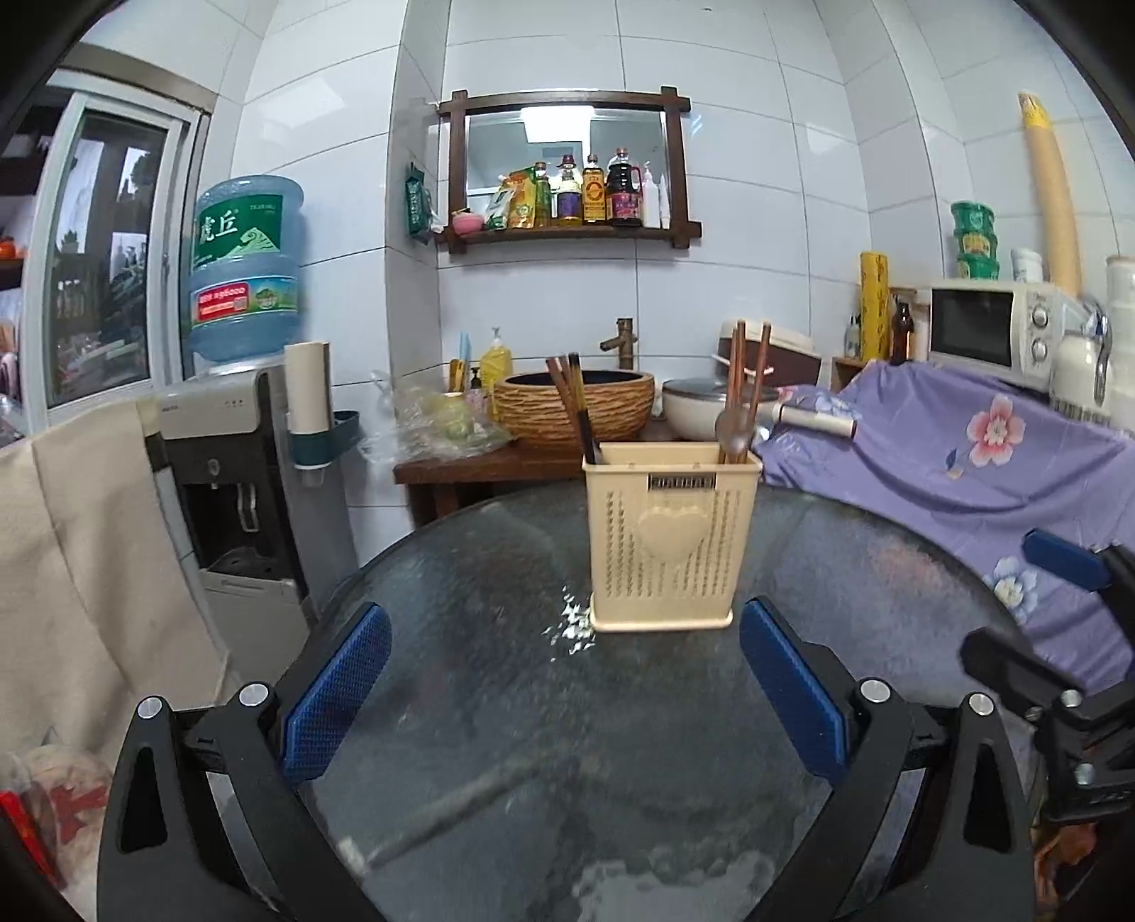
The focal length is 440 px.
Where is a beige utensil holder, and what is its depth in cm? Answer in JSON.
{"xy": [667, 513], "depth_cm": 33.6}
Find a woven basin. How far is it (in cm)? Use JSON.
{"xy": [621, 398], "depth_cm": 90.3}
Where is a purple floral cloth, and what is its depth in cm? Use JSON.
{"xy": [928, 446], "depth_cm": 74.7}
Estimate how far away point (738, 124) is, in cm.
100.4
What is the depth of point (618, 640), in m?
0.369
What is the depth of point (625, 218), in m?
1.031
